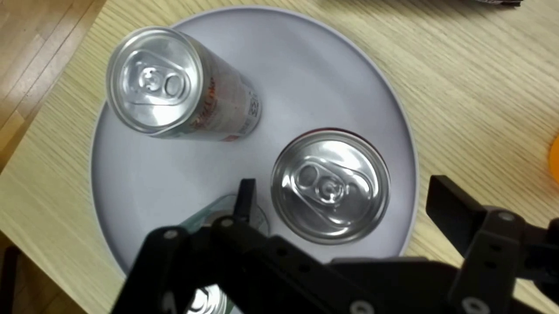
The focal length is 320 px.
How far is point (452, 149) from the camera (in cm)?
23.4
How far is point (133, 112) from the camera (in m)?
0.154
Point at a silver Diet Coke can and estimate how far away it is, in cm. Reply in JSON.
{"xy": [181, 96], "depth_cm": 15.2}
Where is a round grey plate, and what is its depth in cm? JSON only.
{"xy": [160, 178], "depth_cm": 27.5}
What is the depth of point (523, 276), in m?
0.114
